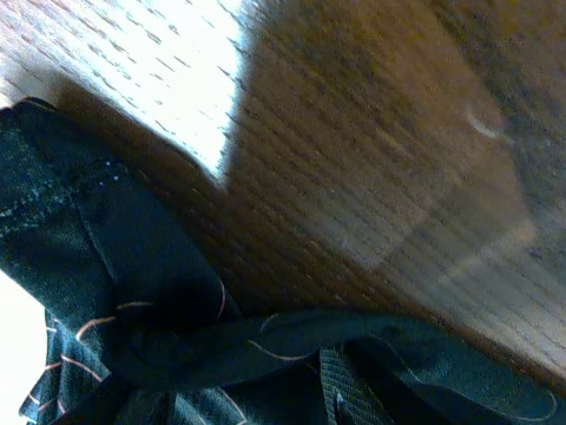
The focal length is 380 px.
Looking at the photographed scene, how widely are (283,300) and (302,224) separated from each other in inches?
0.95

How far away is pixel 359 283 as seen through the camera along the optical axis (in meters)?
0.08

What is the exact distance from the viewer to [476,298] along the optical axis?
7.9 cm

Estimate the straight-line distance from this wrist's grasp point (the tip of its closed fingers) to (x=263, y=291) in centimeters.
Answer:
1.7

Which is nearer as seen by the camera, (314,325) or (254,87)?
(254,87)

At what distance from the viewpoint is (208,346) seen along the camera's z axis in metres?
0.08

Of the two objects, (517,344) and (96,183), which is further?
(517,344)

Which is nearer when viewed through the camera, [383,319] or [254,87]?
[254,87]

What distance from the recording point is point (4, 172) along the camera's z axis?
0.06 m

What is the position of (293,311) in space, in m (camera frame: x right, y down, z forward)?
(0.002, 0.024, 0.092)

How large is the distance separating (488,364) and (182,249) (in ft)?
0.24

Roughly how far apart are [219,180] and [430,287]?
0.05m

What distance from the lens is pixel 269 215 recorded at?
0.248 ft

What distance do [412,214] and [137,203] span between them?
50 mm

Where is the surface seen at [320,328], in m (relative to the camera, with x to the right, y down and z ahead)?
(0.008, 0.025, 0.084)

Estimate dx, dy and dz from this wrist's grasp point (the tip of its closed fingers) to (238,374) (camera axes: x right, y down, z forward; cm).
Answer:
(0.0, 0.0, -1.6)

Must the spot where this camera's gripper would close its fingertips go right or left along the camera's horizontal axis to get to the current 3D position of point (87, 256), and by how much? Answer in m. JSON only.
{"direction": "left", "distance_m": 0.026}

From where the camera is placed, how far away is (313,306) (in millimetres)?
90

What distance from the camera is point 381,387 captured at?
6.5cm

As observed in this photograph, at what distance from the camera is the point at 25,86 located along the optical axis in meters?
0.07

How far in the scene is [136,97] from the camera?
65 mm

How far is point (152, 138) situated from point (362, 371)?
0.06 metres

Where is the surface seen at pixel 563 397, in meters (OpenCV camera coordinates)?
(0.065, 0.043, 0.094)

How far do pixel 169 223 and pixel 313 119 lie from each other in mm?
34
